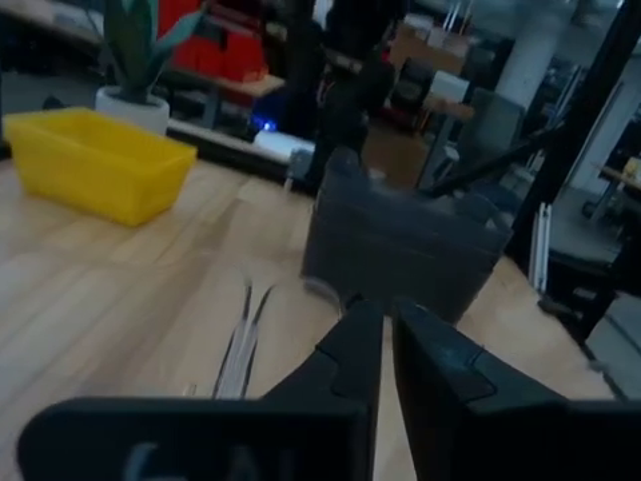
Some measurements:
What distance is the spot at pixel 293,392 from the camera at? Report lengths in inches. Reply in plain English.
The depth is 2.4 inches.
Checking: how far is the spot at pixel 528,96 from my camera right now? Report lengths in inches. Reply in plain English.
Depth: 161.3 inches.
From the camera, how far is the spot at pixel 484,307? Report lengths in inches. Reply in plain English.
About 21.7 inches from the camera.
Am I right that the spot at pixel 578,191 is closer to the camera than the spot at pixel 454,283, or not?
nope
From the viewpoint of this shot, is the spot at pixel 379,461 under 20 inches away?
yep
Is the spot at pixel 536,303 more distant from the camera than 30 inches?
nope
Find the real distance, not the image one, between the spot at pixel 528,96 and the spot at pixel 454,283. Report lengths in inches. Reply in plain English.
Around 172.6 inches.
